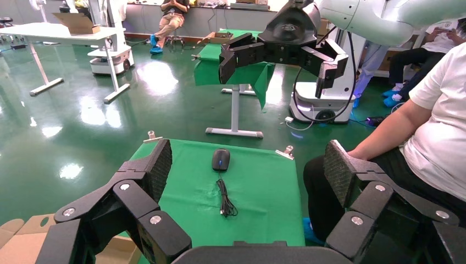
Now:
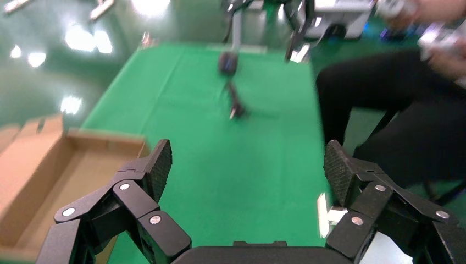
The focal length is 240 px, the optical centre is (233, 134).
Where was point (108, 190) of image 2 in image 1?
on the gripper
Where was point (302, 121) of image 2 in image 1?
[286, 219]
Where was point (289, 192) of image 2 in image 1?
out of view
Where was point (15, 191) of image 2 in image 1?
out of view
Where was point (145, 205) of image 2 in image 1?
on the gripper
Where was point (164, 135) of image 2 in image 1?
hidden
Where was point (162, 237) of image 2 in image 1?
on the gripper
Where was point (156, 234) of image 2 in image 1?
on the gripper
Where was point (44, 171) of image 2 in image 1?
out of view
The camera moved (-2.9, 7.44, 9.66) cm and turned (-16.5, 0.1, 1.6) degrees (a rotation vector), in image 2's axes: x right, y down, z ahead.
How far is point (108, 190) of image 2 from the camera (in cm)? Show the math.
In image 1: it moves with the camera, so can't triangulate
Depth ≈ 10.6 cm
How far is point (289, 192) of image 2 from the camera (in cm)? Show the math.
In image 1: out of view, so can't triangulate
Depth ≈ 52.9 cm
